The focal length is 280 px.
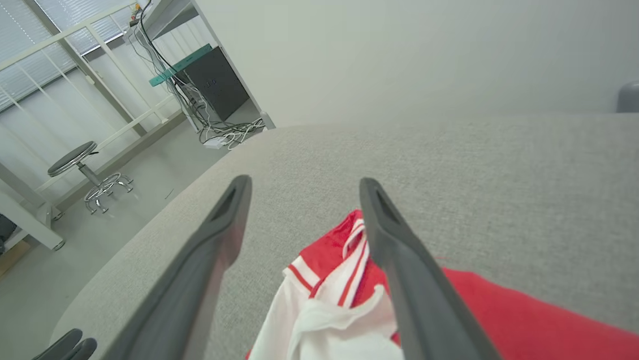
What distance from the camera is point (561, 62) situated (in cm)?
43.6

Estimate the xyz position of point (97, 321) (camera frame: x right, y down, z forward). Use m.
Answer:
(-0.252, 0.162, 0.303)

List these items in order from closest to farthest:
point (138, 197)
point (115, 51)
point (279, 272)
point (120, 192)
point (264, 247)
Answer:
point (279, 272) → point (264, 247) → point (138, 197) → point (120, 192) → point (115, 51)

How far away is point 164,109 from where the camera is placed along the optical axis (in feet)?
8.471

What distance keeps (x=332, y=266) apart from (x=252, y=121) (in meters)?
1.884

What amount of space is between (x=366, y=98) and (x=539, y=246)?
2.017 ft

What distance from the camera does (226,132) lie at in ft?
6.767

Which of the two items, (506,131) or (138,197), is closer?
(506,131)

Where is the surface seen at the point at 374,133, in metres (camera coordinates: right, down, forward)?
(0.073, -0.063, 0.375)

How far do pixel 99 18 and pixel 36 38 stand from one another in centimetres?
48.6

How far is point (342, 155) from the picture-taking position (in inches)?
13.90

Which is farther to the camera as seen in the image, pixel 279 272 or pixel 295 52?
pixel 295 52

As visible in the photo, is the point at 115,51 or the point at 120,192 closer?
the point at 120,192

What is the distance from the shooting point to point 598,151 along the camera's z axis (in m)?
0.209

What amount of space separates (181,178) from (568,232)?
1847 millimetres

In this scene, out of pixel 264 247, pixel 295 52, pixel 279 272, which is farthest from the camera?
pixel 295 52

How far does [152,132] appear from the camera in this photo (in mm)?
2498

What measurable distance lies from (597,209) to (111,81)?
3045 millimetres

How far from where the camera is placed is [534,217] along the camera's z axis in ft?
0.610

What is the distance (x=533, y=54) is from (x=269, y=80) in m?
0.712

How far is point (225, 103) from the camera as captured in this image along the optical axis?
2188mm

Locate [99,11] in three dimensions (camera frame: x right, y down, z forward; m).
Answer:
(-1.862, -1.422, 2.160)

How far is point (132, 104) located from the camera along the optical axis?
8.010 ft
